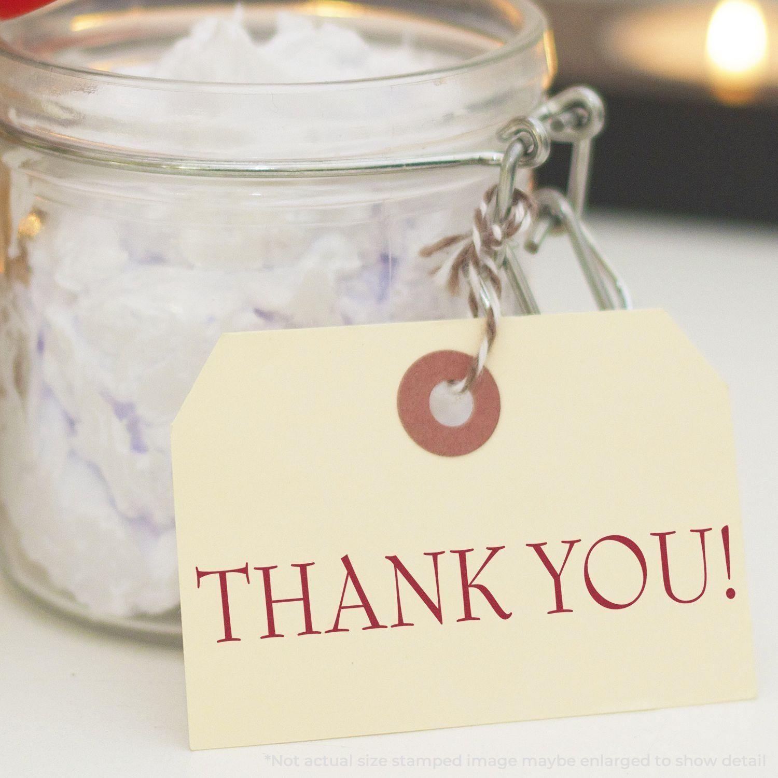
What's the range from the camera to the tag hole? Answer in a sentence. The distance between the camera and the tag hole comes out to 179mm.
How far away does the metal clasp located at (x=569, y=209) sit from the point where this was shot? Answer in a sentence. From the viewpoint of this photo, the metal clasp located at (x=569, y=209) is 203mm away.
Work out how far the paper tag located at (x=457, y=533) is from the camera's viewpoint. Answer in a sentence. The paper tag located at (x=457, y=533) sits 178mm from the camera.
